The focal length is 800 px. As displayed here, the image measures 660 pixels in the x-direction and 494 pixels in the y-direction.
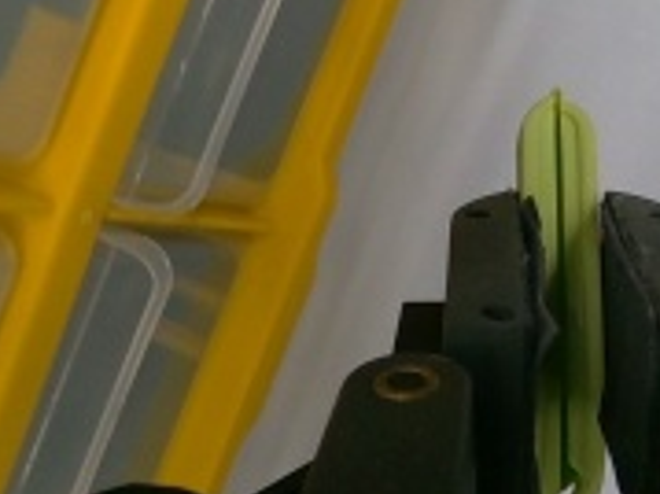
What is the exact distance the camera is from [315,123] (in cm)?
23.2

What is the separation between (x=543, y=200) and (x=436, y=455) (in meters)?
0.042

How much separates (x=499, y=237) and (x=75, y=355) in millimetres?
101

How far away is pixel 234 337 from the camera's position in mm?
239

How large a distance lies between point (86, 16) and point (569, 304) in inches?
3.72

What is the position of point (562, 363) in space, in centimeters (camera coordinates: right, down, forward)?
(2.8, 1.4, 9.2)

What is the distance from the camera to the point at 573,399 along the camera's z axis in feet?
0.298

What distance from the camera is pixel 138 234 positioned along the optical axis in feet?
0.559

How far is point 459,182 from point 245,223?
6.7 centimetres

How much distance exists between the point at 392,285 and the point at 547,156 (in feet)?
0.521

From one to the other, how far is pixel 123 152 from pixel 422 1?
0.427ft

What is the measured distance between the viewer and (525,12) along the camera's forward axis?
238mm

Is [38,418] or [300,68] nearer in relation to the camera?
[38,418]

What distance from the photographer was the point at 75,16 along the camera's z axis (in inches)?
5.56

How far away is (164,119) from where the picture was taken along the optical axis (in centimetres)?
15.8

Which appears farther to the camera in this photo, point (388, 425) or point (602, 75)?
point (602, 75)

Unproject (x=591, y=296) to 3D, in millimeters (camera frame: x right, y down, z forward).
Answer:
(31, 6, 93)

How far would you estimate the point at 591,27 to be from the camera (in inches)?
9.15

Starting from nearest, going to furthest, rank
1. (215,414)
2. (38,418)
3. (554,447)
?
(554,447) → (38,418) → (215,414)

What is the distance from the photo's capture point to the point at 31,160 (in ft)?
0.477

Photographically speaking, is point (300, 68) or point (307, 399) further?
point (307, 399)

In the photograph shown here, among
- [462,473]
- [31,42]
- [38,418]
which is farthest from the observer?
[38,418]

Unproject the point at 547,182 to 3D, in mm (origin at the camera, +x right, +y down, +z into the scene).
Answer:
(26, -8, 94)
